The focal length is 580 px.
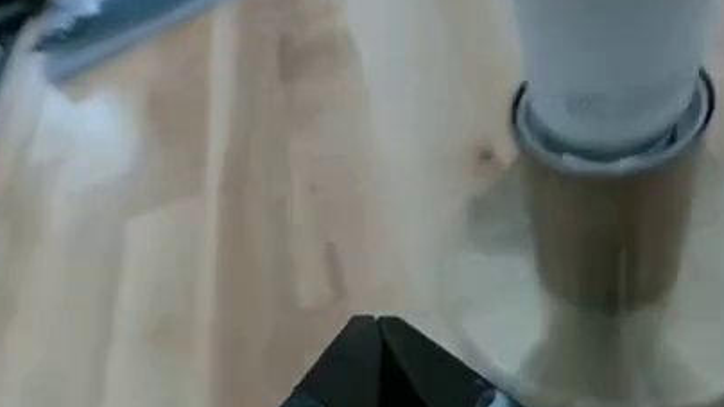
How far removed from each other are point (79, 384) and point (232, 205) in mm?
96

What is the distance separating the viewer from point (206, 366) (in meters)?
0.20

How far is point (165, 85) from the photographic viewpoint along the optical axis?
333mm

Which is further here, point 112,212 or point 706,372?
point 112,212

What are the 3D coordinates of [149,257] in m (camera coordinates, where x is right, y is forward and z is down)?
(-0.095, 0.249, 0.024)

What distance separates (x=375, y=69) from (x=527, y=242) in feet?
0.41

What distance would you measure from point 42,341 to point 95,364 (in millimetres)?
37

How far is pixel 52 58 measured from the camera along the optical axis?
390 mm

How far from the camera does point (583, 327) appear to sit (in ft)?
0.57

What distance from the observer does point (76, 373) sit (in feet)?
0.72

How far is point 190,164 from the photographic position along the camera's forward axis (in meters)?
0.28

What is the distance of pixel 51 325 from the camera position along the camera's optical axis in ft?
0.80

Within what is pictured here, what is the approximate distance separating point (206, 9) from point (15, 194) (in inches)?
6.49

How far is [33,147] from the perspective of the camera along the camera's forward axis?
340 mm

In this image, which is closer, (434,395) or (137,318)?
(434,395)

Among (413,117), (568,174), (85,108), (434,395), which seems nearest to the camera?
(434,395)

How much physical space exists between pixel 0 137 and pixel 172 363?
0.807 feet

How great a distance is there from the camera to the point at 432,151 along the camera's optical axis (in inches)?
9.30

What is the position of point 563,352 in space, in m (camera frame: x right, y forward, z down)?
(0.059, 0.171, 0.044)

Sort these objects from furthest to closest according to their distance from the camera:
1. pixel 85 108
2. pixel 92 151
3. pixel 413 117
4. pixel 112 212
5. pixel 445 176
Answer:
pixel 85 108 → pixel 92 151 → pixel 112 212 → pixel 413 117 → pixel 445 176

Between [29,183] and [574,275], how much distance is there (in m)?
0.29

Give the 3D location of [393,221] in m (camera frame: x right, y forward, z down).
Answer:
(0.011, 0.220, 0.007)

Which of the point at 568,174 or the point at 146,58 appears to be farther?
the point at 146,58
